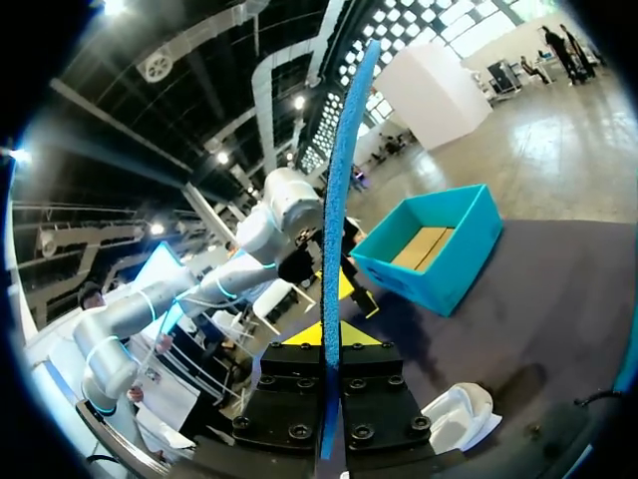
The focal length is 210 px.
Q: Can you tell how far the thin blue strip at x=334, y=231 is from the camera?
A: 76 millimeters
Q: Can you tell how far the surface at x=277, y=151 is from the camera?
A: 7174 millimeters
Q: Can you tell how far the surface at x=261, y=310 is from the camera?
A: 1706 millimeters
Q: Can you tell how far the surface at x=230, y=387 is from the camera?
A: 2279 millimeters
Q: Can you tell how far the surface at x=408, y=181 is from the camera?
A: 4507 millimeters
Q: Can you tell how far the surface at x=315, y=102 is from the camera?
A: 6631 millimeters
